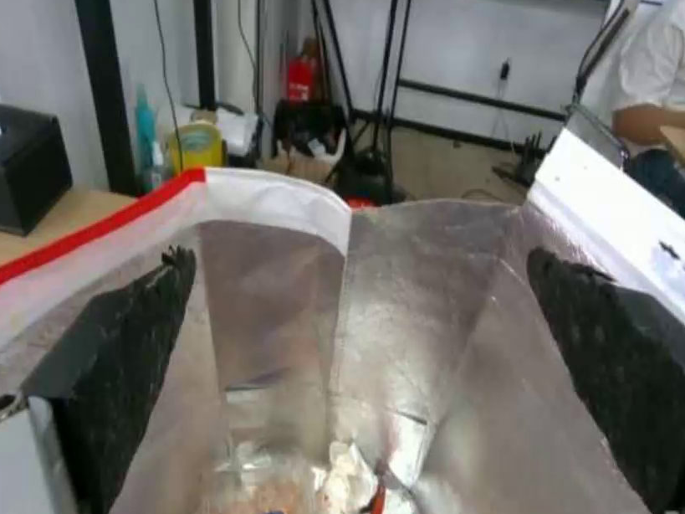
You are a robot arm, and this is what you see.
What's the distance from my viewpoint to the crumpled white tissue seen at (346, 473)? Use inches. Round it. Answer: Depth: 17 inches.
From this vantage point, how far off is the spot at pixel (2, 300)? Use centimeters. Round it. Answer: The camera is 20 centimeters from the spot at pixel (2, 300).
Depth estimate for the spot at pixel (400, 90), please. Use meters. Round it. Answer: Its depth is about 2.81 meters.
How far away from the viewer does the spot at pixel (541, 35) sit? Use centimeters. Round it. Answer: Its depth is about 256 centimeters.
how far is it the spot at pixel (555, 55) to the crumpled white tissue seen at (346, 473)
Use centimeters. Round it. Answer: The distance is about 279 centimeters.
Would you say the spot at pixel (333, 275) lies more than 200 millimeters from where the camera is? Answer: yes
